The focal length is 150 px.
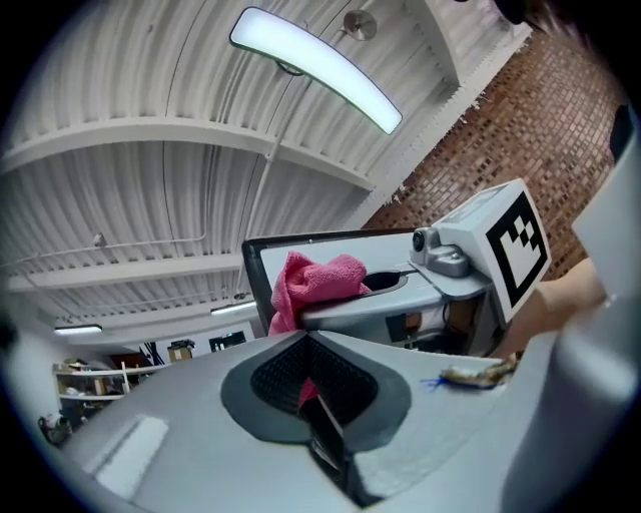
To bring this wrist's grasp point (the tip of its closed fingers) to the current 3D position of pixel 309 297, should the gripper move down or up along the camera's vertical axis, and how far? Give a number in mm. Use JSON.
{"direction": "up", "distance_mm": 24}

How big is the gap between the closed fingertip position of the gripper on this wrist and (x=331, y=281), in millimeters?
37

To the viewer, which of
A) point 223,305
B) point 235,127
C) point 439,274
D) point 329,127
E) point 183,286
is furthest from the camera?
point 223,305

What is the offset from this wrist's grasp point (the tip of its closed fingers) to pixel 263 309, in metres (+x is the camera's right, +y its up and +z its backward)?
(-0.069, -0.001, -0.035)

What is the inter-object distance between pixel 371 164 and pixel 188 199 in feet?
6.195

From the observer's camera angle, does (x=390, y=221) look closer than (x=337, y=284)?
No

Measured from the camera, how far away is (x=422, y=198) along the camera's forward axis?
1282mm

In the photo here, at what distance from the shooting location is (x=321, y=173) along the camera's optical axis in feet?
4.683

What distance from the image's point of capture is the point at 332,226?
7.683ft

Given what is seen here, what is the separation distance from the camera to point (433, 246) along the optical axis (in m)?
0.108

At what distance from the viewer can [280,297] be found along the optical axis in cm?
10.5

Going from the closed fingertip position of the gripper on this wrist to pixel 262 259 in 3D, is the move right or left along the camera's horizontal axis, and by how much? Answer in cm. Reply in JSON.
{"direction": "left", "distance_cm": 8.1}

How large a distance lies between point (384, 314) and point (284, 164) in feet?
4.682

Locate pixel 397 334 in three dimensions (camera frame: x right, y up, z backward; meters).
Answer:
(0.046, -0.049, -0.083)

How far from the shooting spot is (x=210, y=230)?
1351 millimetres

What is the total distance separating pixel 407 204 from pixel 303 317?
5.492 ft

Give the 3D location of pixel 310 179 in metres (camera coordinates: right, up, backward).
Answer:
(-0.124, 0.780, -1.443)

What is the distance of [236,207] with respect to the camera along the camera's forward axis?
1308mm

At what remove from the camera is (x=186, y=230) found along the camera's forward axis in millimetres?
1186

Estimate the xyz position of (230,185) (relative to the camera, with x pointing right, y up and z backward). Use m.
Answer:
(-0.778, 0.596, -1.098)

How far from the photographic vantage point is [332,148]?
123.2cm

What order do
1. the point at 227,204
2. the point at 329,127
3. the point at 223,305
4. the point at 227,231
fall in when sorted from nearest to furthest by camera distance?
the point at 329,127, the point at 227,204, the point at 227,231, the point at 223,305

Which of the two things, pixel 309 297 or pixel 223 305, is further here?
pixel 223 305

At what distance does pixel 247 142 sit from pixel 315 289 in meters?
1.099

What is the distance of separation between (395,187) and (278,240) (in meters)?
1.688

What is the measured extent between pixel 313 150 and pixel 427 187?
1.121 m

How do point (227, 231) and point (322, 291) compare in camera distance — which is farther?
point (227, 231)
